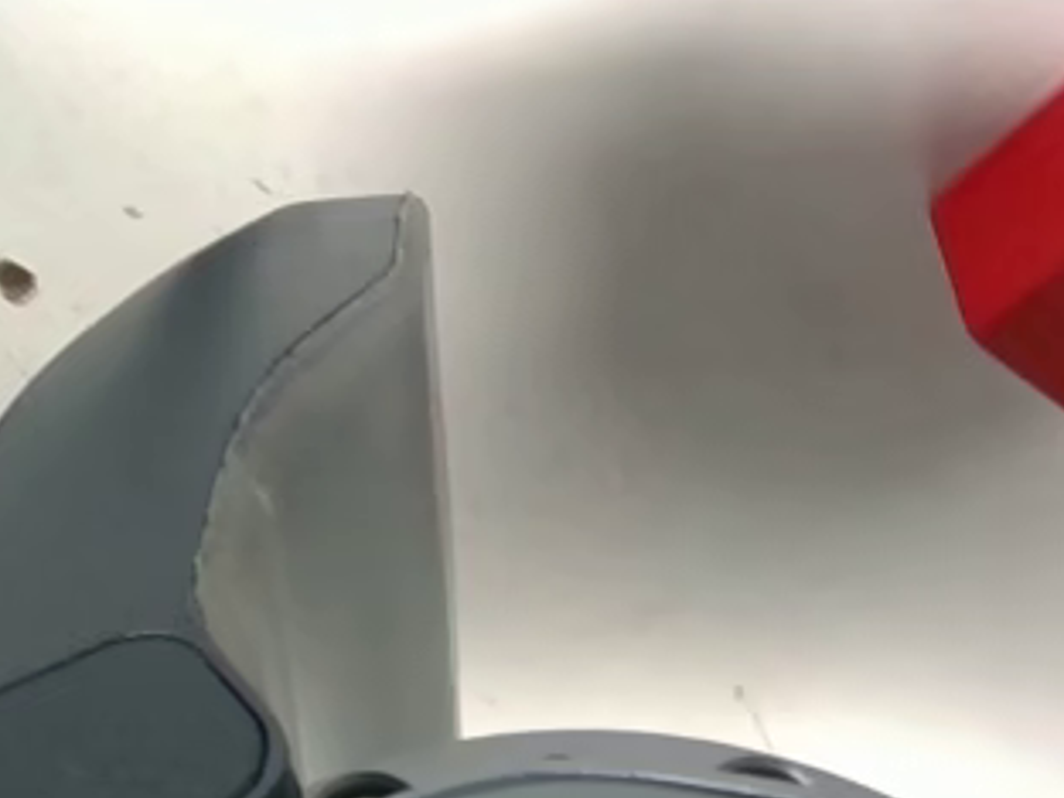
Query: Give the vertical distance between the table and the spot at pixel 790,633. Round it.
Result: 0 inches.
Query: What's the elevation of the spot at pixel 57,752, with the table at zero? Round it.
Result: 7 inches.
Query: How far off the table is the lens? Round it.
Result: 8 inches.
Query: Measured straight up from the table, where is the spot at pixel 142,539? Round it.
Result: 6 inches.
